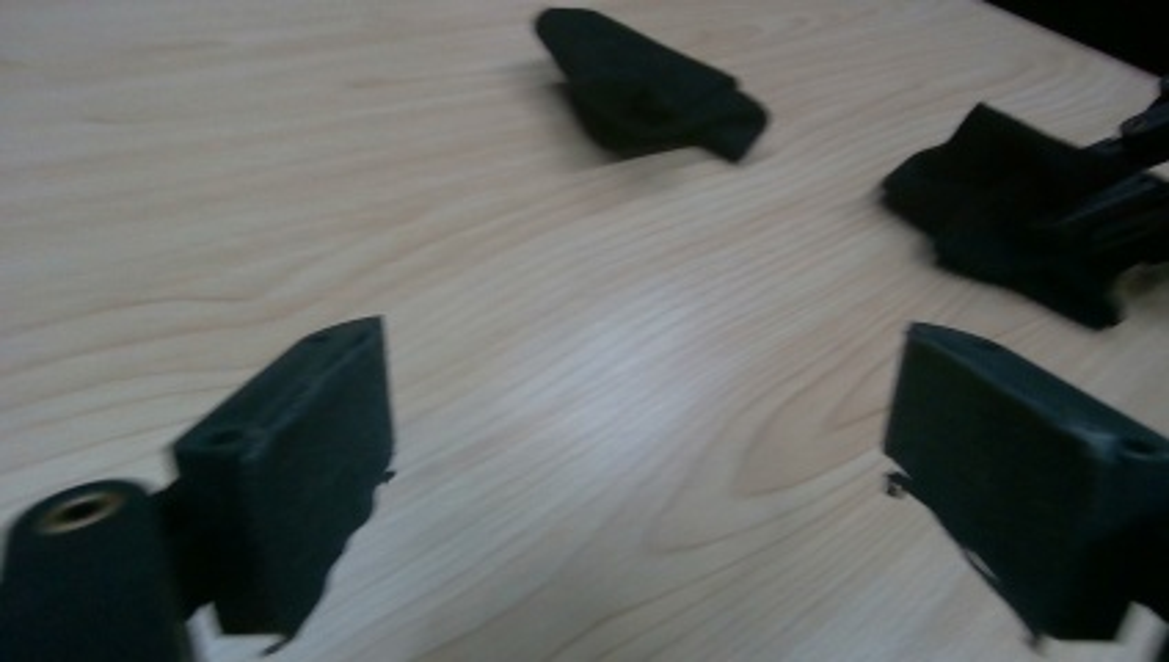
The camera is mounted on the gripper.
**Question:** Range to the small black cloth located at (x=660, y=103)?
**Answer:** Maybe 8.8 in.

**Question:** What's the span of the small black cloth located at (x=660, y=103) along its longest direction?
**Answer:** About 3.6 in, I think.

